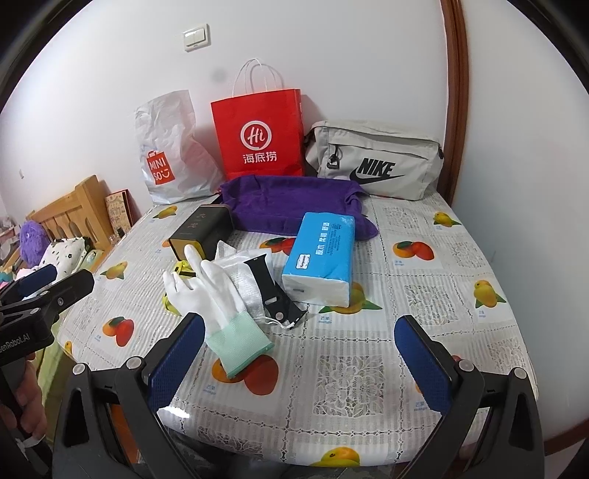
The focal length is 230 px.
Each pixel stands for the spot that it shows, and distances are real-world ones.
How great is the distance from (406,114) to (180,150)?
0.677m

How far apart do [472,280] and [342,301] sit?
251 millimetres

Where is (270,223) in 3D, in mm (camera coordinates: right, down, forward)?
(-58, -53, 446)

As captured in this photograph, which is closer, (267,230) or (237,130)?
(267,230)

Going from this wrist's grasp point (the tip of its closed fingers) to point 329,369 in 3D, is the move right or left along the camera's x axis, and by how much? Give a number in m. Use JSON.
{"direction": "right", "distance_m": 0.035}

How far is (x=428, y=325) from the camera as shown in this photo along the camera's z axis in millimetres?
265

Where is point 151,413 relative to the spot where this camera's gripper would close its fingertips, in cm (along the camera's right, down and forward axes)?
(-4.2, 0.9, -8.8)

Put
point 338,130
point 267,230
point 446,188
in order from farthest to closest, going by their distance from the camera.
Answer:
point 446,188 → point 338,130 → point 267,230

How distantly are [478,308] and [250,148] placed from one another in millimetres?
635

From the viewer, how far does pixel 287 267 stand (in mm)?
299

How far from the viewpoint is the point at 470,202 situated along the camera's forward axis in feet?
1.838

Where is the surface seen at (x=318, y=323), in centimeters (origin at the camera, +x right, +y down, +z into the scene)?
(2.6, 9.6, 28.8)

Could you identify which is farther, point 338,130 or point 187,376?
point 338,130

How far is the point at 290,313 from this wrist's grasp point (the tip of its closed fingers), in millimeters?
172

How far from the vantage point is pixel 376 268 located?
361mm

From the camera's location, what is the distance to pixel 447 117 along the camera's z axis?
0.541 meters

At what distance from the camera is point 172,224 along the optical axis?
52.2 cm

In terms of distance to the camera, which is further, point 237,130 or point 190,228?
point 237,130

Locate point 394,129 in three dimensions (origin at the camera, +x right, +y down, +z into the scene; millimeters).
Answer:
(251, -315, 497)

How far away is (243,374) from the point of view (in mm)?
238

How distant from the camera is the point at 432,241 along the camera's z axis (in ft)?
1.333

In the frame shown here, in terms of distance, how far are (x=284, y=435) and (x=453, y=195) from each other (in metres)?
0.836

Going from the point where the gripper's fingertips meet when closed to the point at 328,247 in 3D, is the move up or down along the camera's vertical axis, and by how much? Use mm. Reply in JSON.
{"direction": "up", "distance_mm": 41}

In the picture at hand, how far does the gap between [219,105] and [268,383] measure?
0.625 meters

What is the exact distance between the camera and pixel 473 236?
1.838 ft

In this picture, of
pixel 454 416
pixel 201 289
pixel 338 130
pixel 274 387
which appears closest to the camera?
pixel 454 416

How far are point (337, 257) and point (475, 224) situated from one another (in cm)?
55.9
